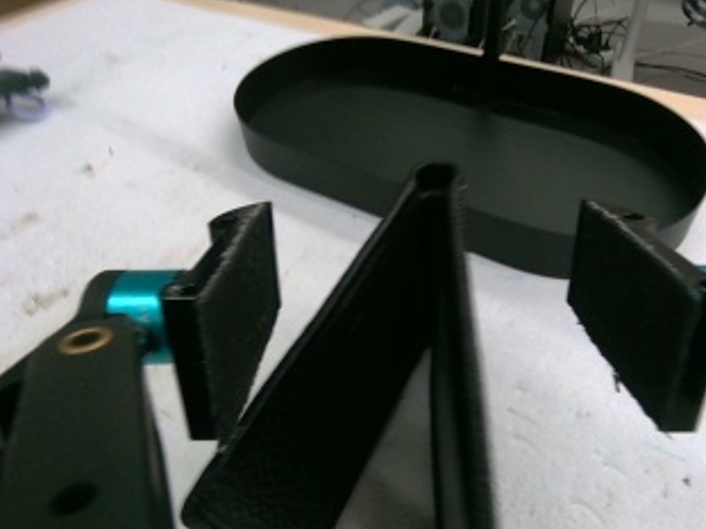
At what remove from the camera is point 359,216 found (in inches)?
11.11

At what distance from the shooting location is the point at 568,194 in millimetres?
275

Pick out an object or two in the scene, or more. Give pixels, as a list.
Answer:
- black folded case [393, 355]

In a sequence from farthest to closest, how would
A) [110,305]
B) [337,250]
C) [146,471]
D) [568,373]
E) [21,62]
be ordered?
[21,62], [337,250], [568,373], [110,305], [146,471]

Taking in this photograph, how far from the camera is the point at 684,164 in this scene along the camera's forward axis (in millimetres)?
272

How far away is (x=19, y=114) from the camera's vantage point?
1.270 feet

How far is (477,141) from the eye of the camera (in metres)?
0.317

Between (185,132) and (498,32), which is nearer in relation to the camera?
(498,32)

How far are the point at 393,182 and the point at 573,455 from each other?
0.491 ft

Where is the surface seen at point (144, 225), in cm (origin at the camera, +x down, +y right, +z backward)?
(-2.2, -12.0, -29.1)

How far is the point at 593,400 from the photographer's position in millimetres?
195

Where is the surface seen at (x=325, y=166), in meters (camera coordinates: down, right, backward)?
(-0.054, -0.015, -0.277)

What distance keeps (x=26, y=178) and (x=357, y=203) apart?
0.733 feet

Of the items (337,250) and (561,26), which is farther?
(561,26)

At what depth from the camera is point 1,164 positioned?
348mm

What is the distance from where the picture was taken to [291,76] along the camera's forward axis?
1.241 ft

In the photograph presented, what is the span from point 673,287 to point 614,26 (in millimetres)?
2085

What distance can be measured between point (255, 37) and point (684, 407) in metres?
0.478
